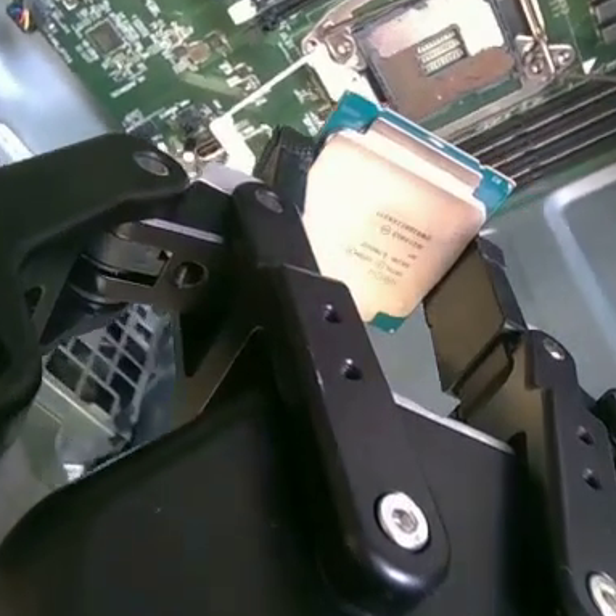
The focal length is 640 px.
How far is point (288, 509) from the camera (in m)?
0.068
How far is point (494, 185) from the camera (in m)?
0.144
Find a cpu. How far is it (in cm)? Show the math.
Location: (396, 229)
Opposite edges: (307, 172), (456, 260)
Size in the image = √((456 - 307)² + (260 - 172)²) = 173 px
Actual size ≈ 4.0 cm
Distance from the camera = focal length × actual size / size in the image = 640 × 4.0 / 173 = 14.8 cm
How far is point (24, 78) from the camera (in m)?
0.289
